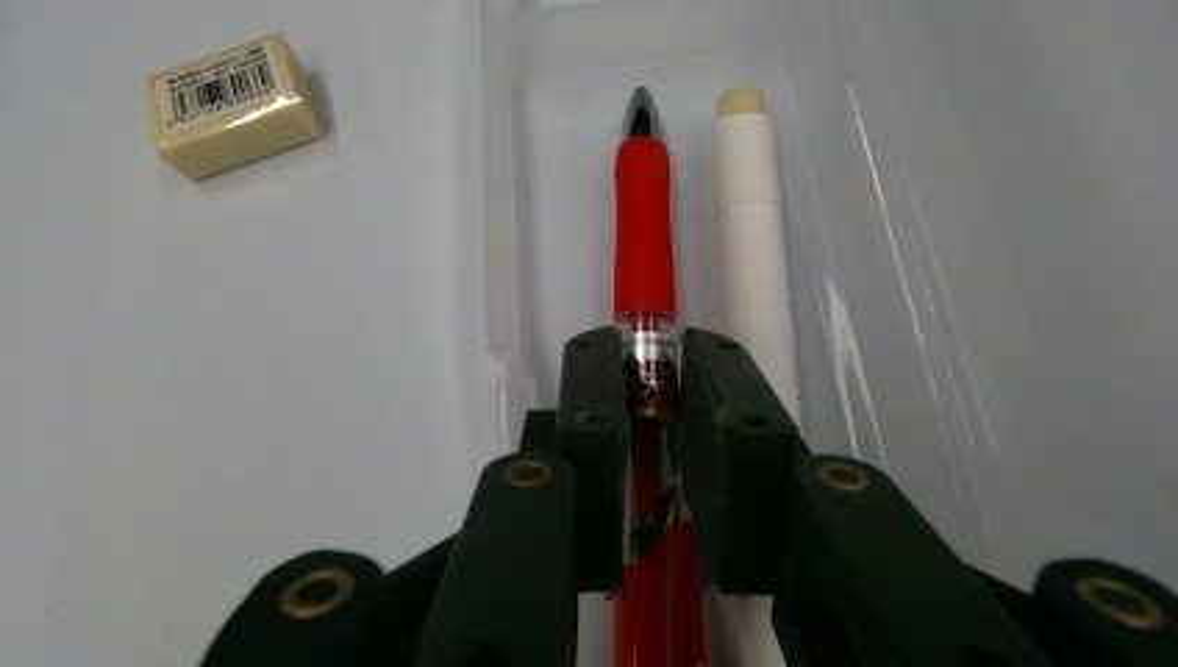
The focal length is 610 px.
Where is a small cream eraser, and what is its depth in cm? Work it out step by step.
Position in the image: (231, 104)
Edge pixels: (151, 134), (306, 82)
Apparent size = sqrt((306 - 151)**2 + (134 - 82)**2) = 163 px
Physical size ~ 3.5 cm
Distance = focal length * physical size / apparent size = 610 * 3.5 / 163 = 13.1 cm
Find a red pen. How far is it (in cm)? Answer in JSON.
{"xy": [659, 640], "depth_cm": 7.9}
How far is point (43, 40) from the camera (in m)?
0.159
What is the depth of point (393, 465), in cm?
11.6
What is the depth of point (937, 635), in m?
0.044
